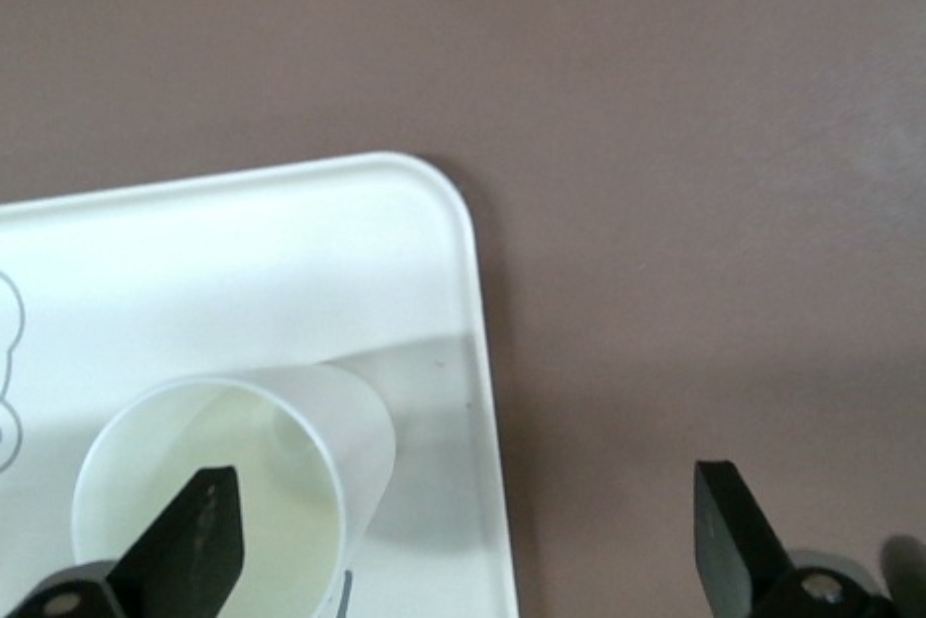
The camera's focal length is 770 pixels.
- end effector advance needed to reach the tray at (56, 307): 0.138 m
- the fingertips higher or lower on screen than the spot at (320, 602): Higher
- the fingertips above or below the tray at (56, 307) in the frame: Below
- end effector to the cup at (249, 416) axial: 0.118 m
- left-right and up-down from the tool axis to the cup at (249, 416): Left: 0.088 m, down: 0.036 m
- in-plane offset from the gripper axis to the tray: Left: 0.169 m, up: 0.000 m
